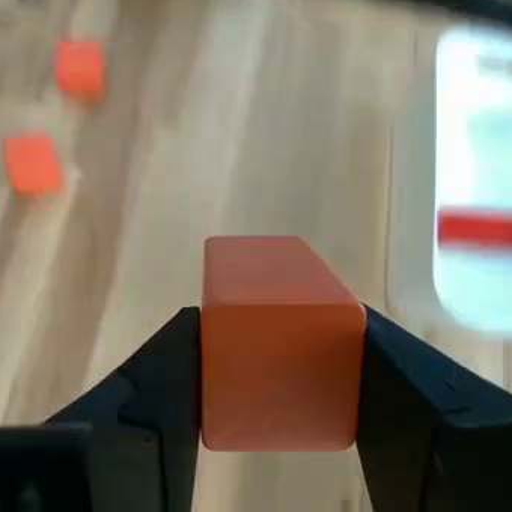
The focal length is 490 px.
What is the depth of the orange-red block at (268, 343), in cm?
8.9
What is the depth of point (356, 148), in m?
0.388
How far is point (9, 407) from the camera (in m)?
0.308
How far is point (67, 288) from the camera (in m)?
0.332
